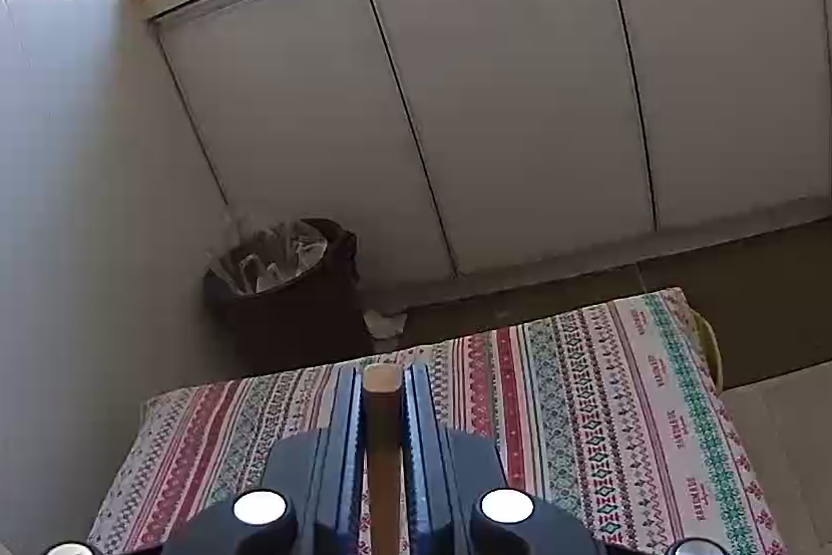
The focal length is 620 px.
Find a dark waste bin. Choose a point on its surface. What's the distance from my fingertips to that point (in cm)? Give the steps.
Where the fingertips would meet: pixel (389, 407), depth ≈ 12.9 cm
Dark waste bin: pixel (303, 322), depth ≈ 99.1 cm
Ahead = object depth - fingertip depth = 99.1 - 12.9 = 86.2 cm
Right of the fingertips ≈ -13.3 cm
Down from the fingertips ≈ 10.3 cm
Distance = √(ahead² + right² + down²) = √(86.2² + (-13.3)² + 10.3²) = 87.8 cm
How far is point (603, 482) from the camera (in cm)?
43.4
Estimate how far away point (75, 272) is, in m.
0.761
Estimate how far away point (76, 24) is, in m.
0.835
